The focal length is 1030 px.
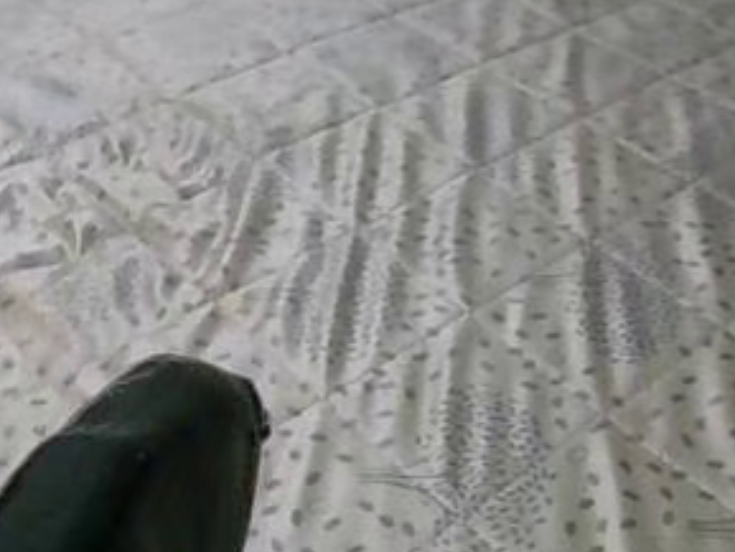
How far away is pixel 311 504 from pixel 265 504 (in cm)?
2.1

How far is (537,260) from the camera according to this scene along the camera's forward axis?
0.593 m

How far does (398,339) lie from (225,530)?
1.498 ft

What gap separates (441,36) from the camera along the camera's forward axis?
30.87 inches

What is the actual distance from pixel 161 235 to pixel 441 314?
17.4cm

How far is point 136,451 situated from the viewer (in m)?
0.078

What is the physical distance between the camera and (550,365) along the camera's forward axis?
0.530 meters

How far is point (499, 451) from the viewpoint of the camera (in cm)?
49.0

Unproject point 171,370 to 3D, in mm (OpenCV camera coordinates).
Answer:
(-17, 8, 95)

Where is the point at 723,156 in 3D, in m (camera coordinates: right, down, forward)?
(0.235, -0.079, 0.664)

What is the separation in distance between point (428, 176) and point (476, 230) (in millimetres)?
59

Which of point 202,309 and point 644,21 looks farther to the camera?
point 644,21

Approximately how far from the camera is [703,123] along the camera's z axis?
69.5 centimetres

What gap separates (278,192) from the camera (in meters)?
0.649

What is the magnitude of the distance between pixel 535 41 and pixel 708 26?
0.143 m

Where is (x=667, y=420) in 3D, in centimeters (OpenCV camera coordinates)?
(14.9, 7.2, 49.9)

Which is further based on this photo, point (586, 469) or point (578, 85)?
point (578, 85)

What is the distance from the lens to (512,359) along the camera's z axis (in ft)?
1.753

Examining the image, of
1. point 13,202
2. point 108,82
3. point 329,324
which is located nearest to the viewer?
point 329,324

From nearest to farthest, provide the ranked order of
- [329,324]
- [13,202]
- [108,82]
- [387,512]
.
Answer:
[387,512], [329,324], [13,202], [108,82]

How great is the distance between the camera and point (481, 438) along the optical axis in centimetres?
49.6

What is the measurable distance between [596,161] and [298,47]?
244mm
